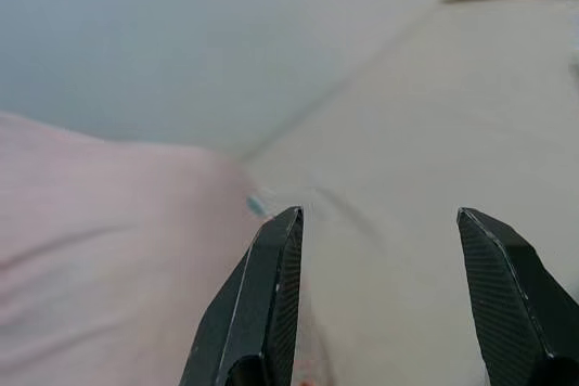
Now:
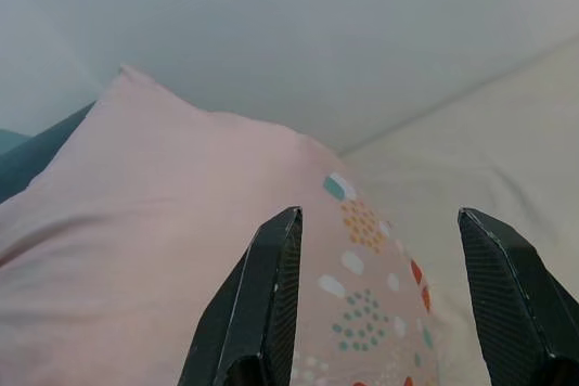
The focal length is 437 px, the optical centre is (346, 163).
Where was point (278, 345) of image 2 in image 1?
on the gripper
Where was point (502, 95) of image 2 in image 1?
[316, 118]
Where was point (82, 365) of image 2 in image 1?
out of view
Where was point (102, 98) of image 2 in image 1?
out of view
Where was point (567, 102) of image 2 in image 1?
[367, 115]
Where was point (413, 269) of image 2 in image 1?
hidden
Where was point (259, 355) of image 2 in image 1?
on the gripper
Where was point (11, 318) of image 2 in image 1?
out of view
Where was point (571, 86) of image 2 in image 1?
[368, 101]
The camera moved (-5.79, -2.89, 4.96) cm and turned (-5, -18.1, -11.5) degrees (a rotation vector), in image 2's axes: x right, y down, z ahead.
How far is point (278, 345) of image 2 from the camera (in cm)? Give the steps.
Same point in image 1: it moves with the camera, so can't triangulate
Estimated depth ~ 7.6 cm
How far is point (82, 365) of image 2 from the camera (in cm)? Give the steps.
Same point in image 1: out of view, so can't triangulate
Estimated depth ~ 21.5 cm
